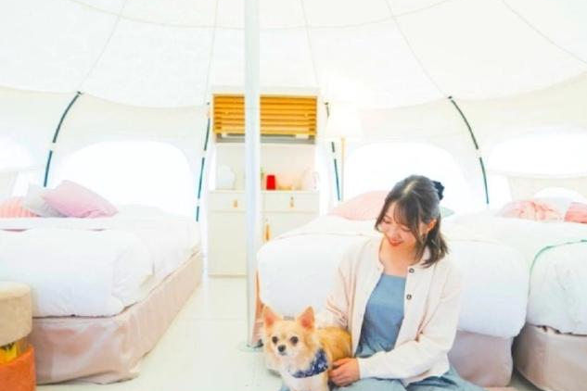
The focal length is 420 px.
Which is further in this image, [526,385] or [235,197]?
[235,197]

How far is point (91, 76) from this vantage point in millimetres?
5347

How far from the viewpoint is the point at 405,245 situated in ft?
4.76

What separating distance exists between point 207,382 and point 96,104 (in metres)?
4.83

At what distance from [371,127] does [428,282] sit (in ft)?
15.5

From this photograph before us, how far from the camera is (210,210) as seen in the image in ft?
15.2

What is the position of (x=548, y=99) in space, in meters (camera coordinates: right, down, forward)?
(3.10, -1.17, 5.04)

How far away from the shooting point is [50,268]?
71.6 inches

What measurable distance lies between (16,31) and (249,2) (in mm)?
3471

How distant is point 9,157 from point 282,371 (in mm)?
5446

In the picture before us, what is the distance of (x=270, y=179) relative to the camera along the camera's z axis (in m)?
4.97

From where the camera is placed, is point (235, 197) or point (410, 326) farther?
point (235, 197)

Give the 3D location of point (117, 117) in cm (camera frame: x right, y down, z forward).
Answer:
(-240, -107, 573)

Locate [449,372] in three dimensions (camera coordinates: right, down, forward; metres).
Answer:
(0.56, 0.63, 1.49)

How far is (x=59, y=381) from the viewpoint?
1863mm

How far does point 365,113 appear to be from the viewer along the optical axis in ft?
19.3

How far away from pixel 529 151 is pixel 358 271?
192 inches

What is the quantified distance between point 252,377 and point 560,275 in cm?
141

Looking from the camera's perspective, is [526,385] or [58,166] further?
[58,166]

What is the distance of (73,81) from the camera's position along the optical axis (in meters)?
5.34

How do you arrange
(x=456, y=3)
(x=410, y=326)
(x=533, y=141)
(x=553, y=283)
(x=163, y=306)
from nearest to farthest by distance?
(x=410, y=326) → (x=553, y=283) → (x=163, y=306) → (x=456, y=3) → (x=533, y=141)

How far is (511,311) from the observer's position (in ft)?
5.59

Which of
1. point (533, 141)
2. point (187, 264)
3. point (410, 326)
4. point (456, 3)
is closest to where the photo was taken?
point (410, 326)
